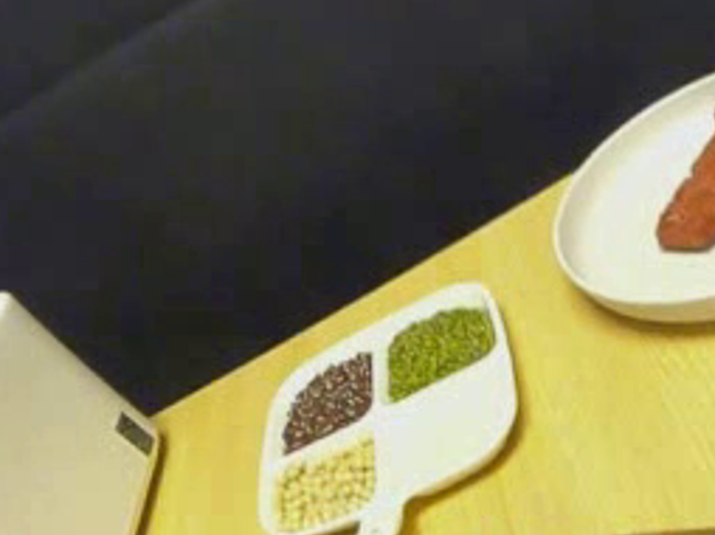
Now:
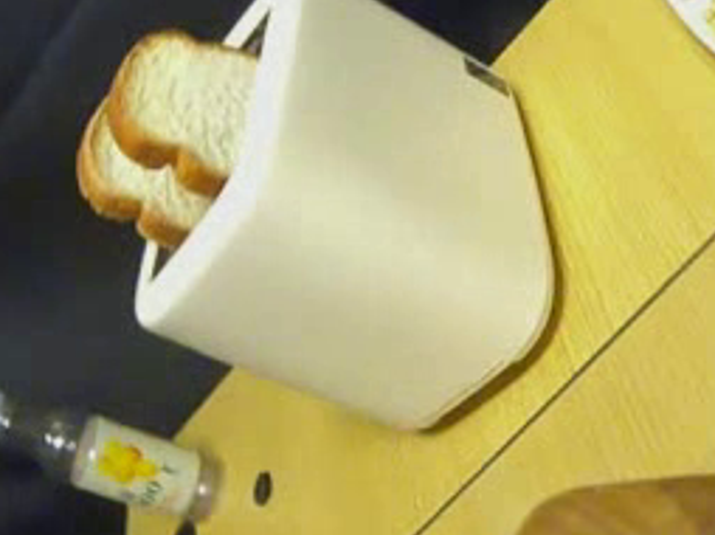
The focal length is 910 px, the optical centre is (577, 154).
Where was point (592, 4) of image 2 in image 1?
[234, 409]
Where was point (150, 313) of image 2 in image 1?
out of view
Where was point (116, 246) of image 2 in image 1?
out of view
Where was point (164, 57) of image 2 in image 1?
out of view
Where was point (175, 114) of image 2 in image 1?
out of view
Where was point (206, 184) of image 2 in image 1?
out of view
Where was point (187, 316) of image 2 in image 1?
out of view
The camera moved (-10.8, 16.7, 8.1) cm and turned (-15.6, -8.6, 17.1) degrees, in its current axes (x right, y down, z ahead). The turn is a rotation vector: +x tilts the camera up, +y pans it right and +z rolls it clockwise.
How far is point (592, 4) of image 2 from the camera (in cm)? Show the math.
Same point in image 1: (234, 409)
Lens distortion: too large to triangulate
Estimated depth: about 52.3 cm
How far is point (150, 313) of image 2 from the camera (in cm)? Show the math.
Same point in image 1: out of view, so can't triangulate
Estimated depth: about 35.4 cm
